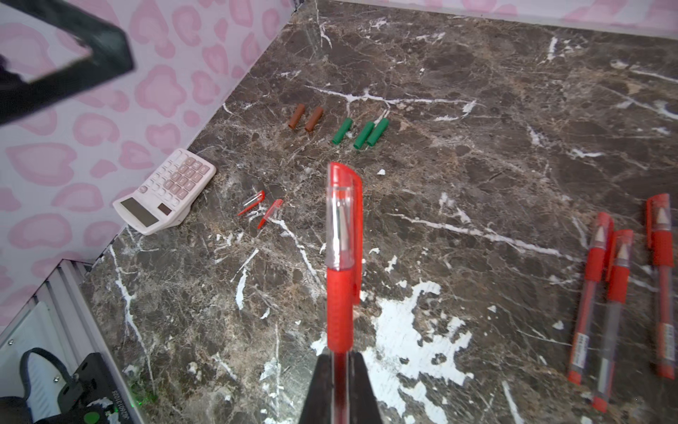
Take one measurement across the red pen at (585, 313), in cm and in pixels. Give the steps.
True span ≈ 14.8 cm
Opposite edges: (571, 381), (606, 213)
Apparent span = sqrt((606 - 571)^2 + (381 - 213)^2) = 172 px
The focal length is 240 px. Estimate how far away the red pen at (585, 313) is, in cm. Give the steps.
Depth = focal length * true span / apparent span = 240 * 14.8 / 172 = 20.7 cm
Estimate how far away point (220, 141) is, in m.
0.444
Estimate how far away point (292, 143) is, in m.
0.391
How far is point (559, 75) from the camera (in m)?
0.300
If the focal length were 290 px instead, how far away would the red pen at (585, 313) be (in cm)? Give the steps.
Depth = focal length * true span / apparent span = 290 * 14.8 / 172 = 25.0 cm
